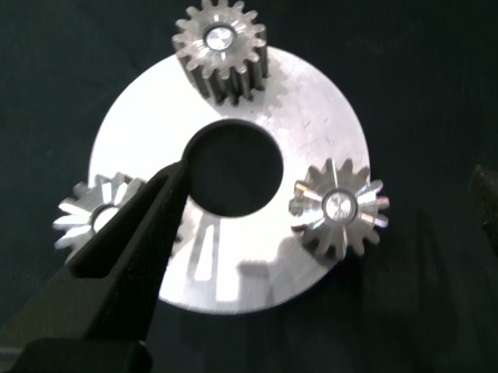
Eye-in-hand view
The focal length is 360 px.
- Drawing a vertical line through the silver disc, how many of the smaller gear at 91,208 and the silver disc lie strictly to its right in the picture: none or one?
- none
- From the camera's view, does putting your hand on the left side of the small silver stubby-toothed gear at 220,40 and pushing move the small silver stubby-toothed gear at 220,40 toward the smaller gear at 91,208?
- no
